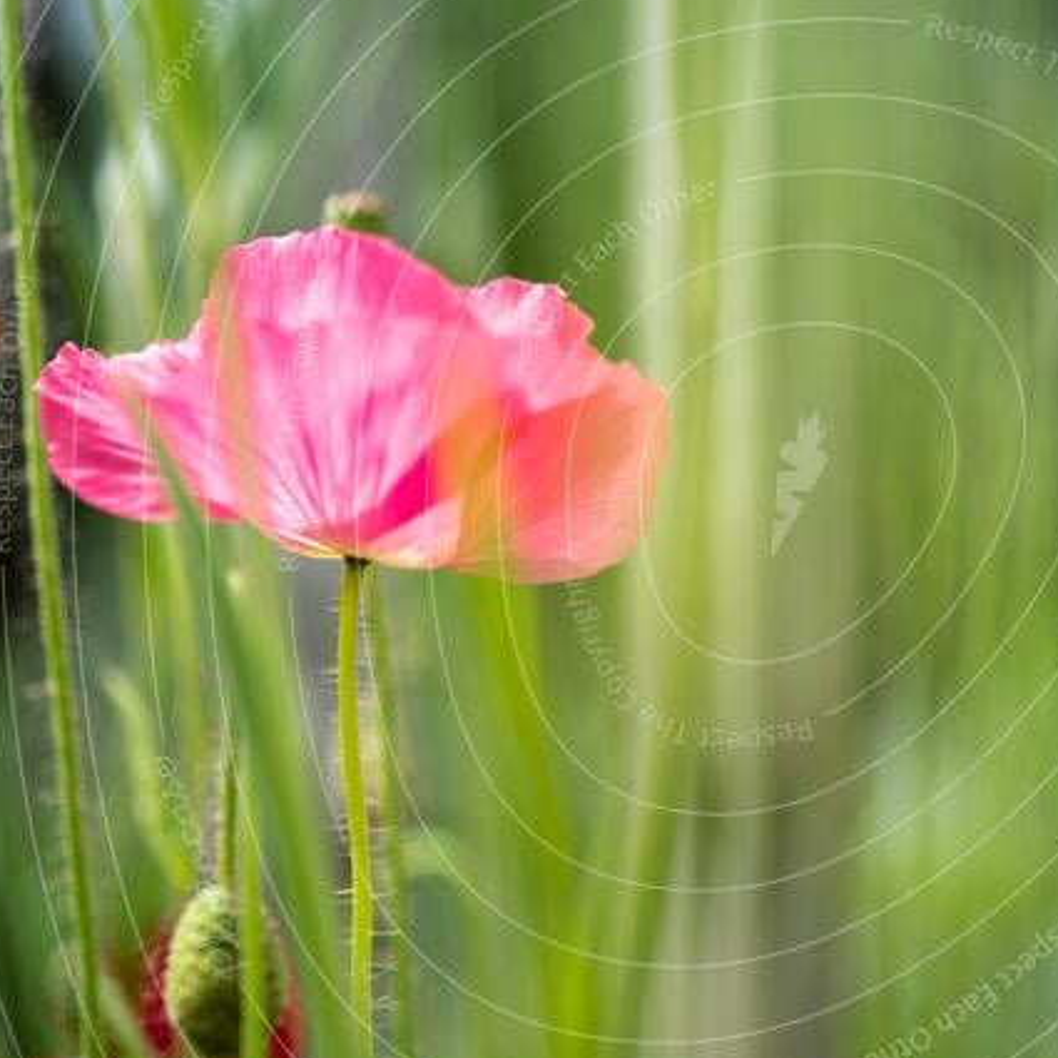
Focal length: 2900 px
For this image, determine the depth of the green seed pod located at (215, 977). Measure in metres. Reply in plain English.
From the viewpoint of this photo, the green seed pod located at (215, 977) is 0.357 metres away.
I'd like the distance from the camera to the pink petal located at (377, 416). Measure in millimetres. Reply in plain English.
The depth of the pink petal located at (377, 416) is 344 millimetres.
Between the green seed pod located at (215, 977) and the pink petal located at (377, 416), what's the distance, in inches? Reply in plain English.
Taking depth into account, the green seed pod located at (215, 977) and the pink petal located at (377, 416) are 2.9 inches apart.
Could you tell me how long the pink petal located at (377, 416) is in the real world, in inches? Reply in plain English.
Physically, the pink petal located at (377, 416) is about 2.9 inches in length.
